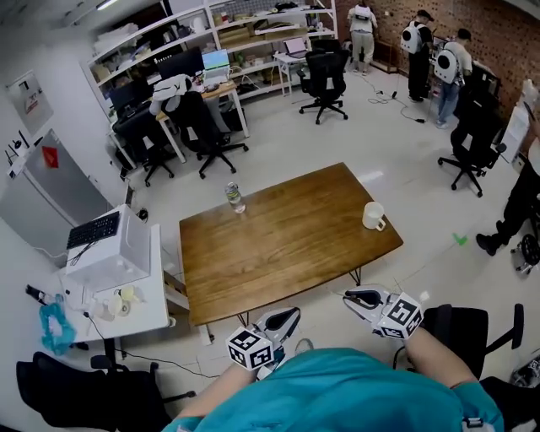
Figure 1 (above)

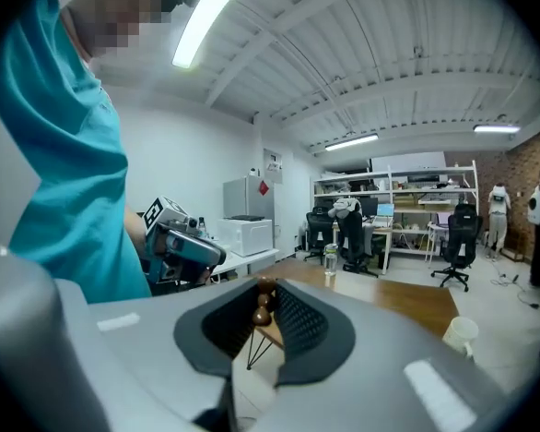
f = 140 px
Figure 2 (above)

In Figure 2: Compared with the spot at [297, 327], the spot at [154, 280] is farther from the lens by 12.3cm.
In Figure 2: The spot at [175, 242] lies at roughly 20.7cm from the camera.
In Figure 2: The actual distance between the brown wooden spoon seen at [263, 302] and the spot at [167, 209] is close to 24.6cm.
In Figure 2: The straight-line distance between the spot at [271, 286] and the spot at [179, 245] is 18.7cm.
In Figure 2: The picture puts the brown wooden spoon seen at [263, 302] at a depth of 9.6cm.
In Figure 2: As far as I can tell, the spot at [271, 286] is 9.9cm from the camera.
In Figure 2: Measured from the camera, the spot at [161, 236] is 21.4cm away.
